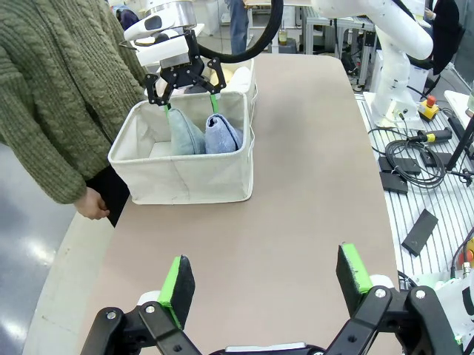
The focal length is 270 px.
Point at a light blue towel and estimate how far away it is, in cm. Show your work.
Location: (224, 138)
Opposite edges: (224, 117), (224, 152)
Apparent span = 152 - 117 = 35 px
Actual span ≈ 6.6 cm
Depth = focal length * actual span / apparent span = 270 * 6.6 / 35 = 50.9 cm
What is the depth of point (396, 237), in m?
0.63
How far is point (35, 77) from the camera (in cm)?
43.9
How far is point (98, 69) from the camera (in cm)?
57.1
